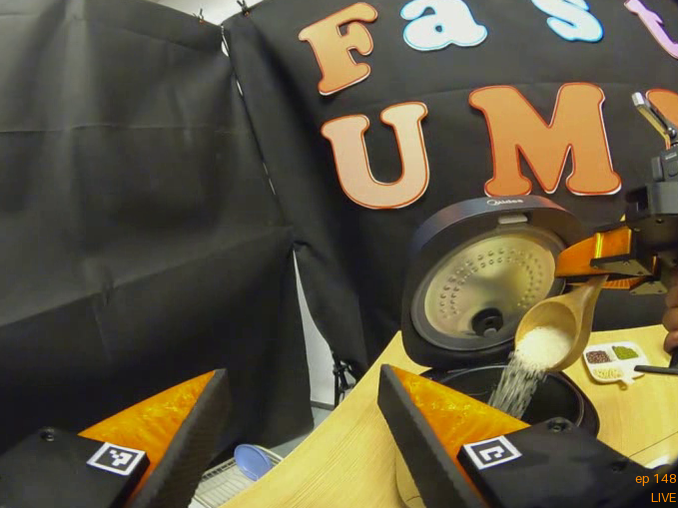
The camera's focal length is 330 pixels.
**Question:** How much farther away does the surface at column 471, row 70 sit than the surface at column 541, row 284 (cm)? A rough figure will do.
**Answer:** ~30 centimetres

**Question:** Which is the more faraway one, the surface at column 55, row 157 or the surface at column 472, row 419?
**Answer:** The surface at column 55, row 157

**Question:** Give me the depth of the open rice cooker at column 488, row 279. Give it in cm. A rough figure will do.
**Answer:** ~36 centimetres

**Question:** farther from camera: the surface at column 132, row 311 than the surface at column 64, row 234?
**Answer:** Yes

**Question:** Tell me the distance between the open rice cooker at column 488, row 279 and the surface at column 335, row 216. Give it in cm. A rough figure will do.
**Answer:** ~78 centimetres

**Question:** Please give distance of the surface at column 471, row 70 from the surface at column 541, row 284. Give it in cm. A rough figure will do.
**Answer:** ~65 centimetres

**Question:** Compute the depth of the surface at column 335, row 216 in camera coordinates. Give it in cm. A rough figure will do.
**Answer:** ~109 centimetres

